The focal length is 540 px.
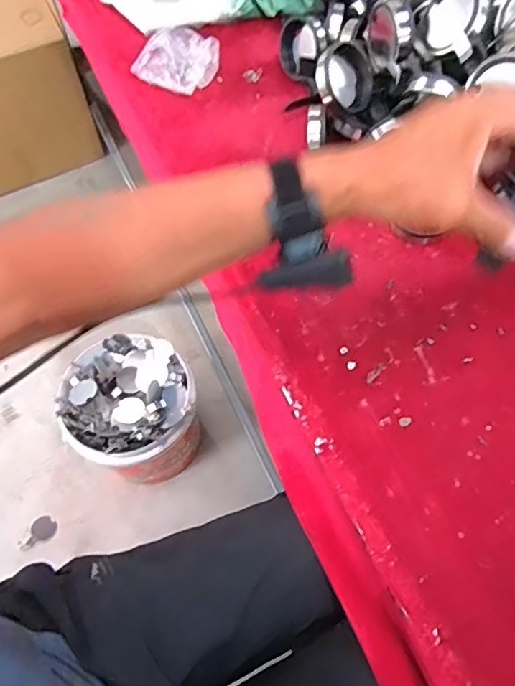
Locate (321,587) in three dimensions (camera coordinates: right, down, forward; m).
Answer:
(0.058, 0.221, 0.478)

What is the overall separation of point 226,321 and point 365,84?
30.1 cm

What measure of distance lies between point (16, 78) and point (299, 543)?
126.8 cm

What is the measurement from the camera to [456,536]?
0.441 m

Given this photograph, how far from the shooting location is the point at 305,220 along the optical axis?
1.161 feet

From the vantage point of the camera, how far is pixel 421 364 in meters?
0.515

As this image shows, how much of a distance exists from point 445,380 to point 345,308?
0.120 metres

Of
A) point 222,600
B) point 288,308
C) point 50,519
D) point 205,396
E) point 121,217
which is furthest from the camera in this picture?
point 205,396

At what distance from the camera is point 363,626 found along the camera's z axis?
0.430 metres

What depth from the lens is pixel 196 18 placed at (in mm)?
748

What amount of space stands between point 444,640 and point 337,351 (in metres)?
0.260

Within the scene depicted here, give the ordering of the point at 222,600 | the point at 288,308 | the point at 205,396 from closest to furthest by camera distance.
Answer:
the point at 222,600
the point at 288,308
the point at 205,396

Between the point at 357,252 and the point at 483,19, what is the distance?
0.247 meters

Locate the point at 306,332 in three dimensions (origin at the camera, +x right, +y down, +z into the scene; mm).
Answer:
(49, -9, 535)

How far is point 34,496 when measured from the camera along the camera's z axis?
3.693ft

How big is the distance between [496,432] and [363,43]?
0.451 meters

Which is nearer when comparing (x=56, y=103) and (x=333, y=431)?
(x=333, y=431)

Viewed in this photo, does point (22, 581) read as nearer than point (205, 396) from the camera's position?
Yes

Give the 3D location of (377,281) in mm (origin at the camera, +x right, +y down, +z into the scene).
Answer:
(124, -62, 559)

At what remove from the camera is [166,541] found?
0.558 m

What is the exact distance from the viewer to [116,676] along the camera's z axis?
460 millimetres

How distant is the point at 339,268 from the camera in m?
0.392

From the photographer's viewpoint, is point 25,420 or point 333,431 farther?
point 25,420
